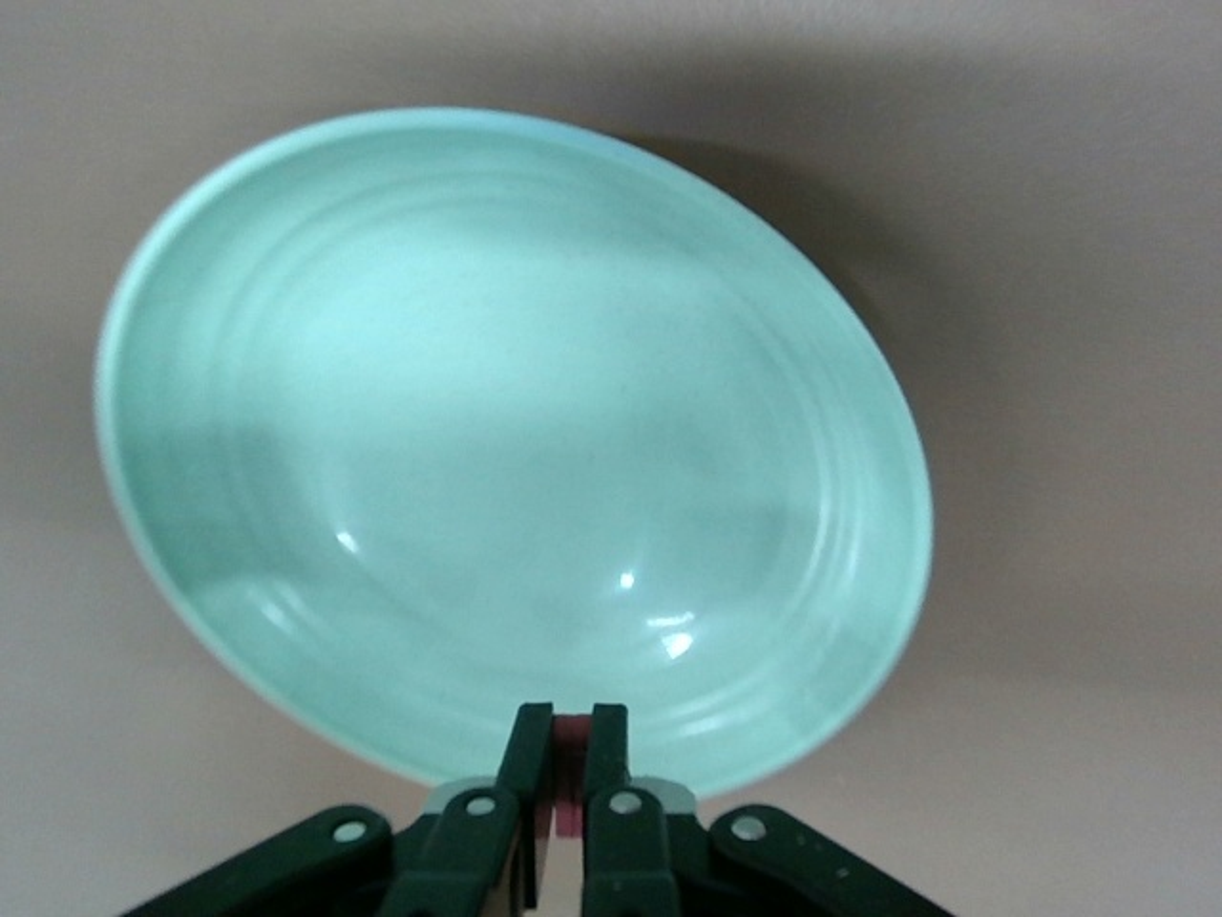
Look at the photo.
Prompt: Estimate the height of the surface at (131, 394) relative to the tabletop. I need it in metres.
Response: 0.022

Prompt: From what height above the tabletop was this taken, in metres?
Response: 0.161

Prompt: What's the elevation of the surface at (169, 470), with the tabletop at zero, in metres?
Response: 0.018

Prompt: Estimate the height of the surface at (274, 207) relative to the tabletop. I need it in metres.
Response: 0.017

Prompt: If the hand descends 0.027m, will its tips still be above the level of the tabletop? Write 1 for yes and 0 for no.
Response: 1

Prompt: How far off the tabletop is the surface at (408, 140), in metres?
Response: 0.023

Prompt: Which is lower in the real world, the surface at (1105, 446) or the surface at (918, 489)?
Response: surface at (1105, 446)

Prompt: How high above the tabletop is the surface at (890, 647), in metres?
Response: 0.027

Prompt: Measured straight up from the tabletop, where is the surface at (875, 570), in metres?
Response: 0.019

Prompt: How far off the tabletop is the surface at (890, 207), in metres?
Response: 0.000

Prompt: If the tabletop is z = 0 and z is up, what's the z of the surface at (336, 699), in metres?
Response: 0.019

